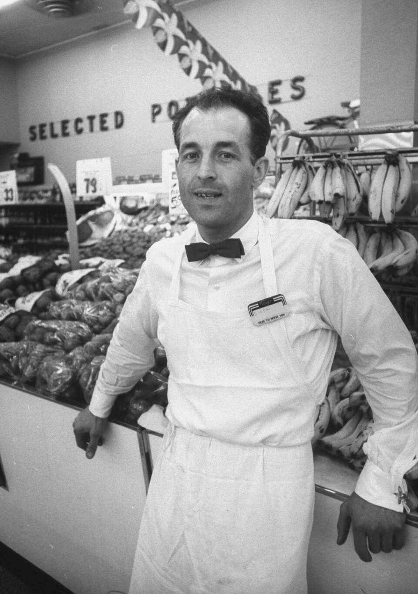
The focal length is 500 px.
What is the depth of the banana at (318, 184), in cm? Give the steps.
Opposite edges: (320, 165), (318, 202)
Physical size ≈ 17.5 cm
Size in pixels = sqrt((320 - 318)^2 + (202 - 165)^2) = 37 px
Distance = focal length * physical size / size in pixels = 500 * 17.5 / 37 = 236.5 cm
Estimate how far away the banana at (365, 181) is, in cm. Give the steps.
Opposite edges: (366, 169), (366, 197)
Physical size ≈ 13.6 cm
Size in pixels = 197 - 169 = 28 px
Distance = focal length * physical size / size in pixels = 500 * 13.6 / 28 = 242.9 cm
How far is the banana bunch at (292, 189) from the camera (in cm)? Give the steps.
Opposite edges: (303, 159), (274, 217)
Physical size ≈ 32.3 cm
Size in pixels = sqrt((303 - 274)^2 + (217 - 159)^2) = 65 px
Distance = focal length * physical size / size in pixels = 500 * 32.3 / 65 = 248.5 cm
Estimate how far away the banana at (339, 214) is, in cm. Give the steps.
Opposite edges: (340, 196), (337, 231)
Physical size ≈ 16.4 cm
Size in pixels = sqrt((340 - 337)^2 + (231 - 196)^2) = 35 px
Distance = focal length * physical size / size in pixels = 500 * 16.4 / 35 = 234.3 cm
